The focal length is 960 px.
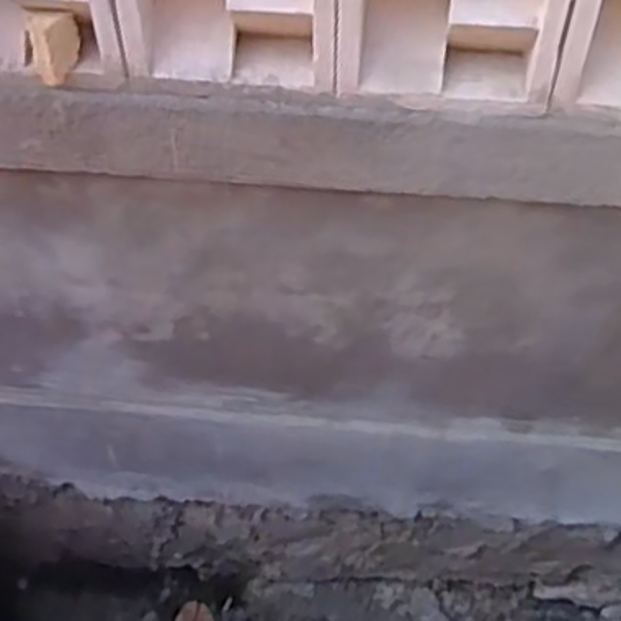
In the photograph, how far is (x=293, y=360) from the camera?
3.999 ft

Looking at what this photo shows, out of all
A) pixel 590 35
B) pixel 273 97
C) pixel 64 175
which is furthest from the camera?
pixel 64 175

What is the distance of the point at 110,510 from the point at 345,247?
27.89 inches

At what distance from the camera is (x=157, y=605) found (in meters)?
1.741

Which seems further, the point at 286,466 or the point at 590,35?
the point at 286,466

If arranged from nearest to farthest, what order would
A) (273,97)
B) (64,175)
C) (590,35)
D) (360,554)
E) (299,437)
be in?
(590,35) < (273,97) < (64,175) < (299,437) < (360,554)

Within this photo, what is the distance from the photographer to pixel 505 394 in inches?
49.11

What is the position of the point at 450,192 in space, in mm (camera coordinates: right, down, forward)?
(141, -120, 960)

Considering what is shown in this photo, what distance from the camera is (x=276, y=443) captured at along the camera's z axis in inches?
54.29

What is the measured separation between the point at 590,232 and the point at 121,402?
670 mm

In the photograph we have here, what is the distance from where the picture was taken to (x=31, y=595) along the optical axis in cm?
169.4

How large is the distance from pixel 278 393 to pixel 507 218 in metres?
0.434

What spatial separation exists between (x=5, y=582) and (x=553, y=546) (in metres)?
0.918

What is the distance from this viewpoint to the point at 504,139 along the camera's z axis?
0.899m

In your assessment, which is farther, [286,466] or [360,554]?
[360,554]

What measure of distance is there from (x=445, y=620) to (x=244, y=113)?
1141mm

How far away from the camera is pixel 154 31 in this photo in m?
0.853

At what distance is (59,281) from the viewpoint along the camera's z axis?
1.159 metres

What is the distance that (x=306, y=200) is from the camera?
3.275 feet

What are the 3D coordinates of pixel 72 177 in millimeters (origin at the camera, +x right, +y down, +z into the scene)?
(-251, -141, 1004)

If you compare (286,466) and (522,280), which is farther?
(286,466)

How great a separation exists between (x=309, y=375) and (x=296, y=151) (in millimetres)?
394

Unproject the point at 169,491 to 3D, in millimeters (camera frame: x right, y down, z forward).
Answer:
(-216, 273, 1489)
